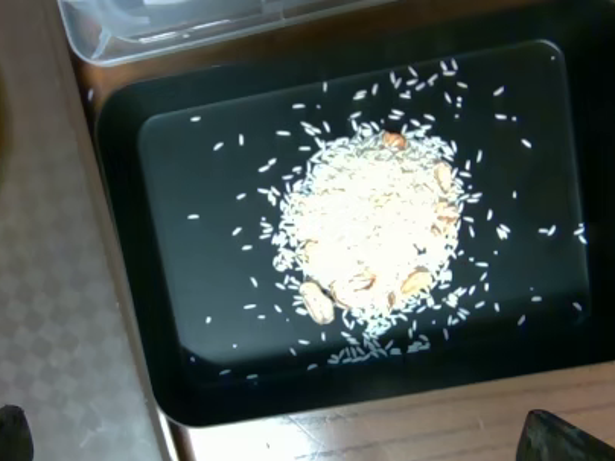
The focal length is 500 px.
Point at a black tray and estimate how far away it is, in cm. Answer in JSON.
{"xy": [551, 50], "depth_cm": 27.4}
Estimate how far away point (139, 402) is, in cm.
30.9
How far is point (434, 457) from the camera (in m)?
0.312
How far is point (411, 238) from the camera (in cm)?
29.0
